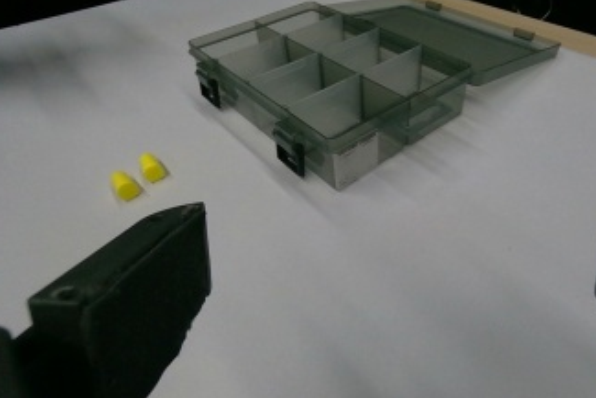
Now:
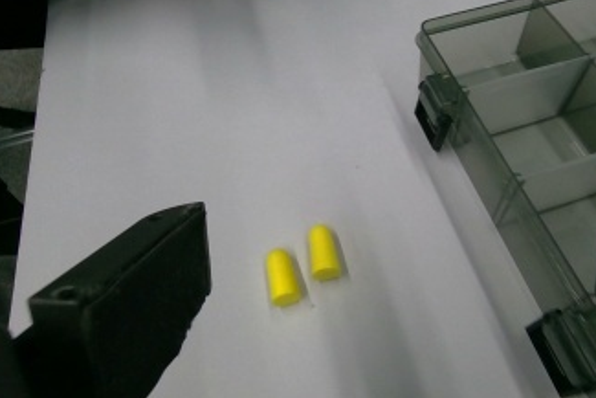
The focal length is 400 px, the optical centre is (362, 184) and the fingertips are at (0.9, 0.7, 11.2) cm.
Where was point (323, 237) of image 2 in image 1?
[149, 157]
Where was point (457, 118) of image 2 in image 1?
[219, 79]
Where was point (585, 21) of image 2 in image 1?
[298, 34]
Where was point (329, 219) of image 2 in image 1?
[151, 151]
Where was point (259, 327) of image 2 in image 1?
[111, 213]
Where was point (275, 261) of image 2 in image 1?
[117, 176]
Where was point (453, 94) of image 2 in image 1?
[212, 65]
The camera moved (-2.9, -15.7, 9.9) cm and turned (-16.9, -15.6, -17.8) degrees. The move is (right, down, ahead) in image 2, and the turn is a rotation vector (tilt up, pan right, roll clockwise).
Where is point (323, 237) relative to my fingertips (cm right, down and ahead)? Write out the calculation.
Same point in image 1: (149, 157)
Lens distortion: small
Without the rotation = (149, 157) rotated by (16.9, 15.6, 17.8) degrees = (297, -6)
Parallax in y = -6 − 237 = -243 px
Pixels from centre = -6 − 184 = -190 px
Depth = (focal length × move down − pixels from centre × move ahead) / parallax = (400 × (-15.7) − (-190) × 9.9) / (-243) = (-6280 − (-1881)) / (-243) = -4399 / (-243) = 18.1 cm
Right of the camera = (x − centre x) × depth / focal length = (323 − 362) × 18.1 / 400 = -1.8 cm
Down from the camera = (y − centre y) × depth / focal length = (237 − 184) × 18.1 / 400 = 2.4 cm
From the fingertips = (right, down, depth) − fingertips = (-1.8, 2.4, 18.1) − (0.9, 0.7, 11.2) = (-2.7, 1.7, 6.9) cm
Between the fingers? no
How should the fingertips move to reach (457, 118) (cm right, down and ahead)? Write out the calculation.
Same point in image 1: (219, 79)
Lens distortion: small
Without the rotation = (219, 79) rotated by (16.9, 15.6, 17.8) degrees = (382, -79)
Parallax in y = -79 − 118 = -197 px
Pixels from centre = -79 − 184 = -263 px
Depth = (focal length × move down − pixels from centre × move ahead) / parallax = (400 × (-15.7) − (-263) × 9.9) / (-197) = (-6280 − (-2603.7)) / (-197) = -3676.3 / (-197) = 18.7 cm
Right of the camera = (x − centre x) × depth / focal length = (457 − 362) × 18.7 / 400 = 4.4 cm
Down from the camera = (y − centre y) × depth / focal length = (118 − 184) × 18.7 / 400 = -3.1 cm
From the fingertips = (right, down, depth) − fingertips = (4.4, -3.1, 18.7) − (0.9, 0.7, 11.2) = (3.5, -3.8, 7.5) cm
Between the fingers? no
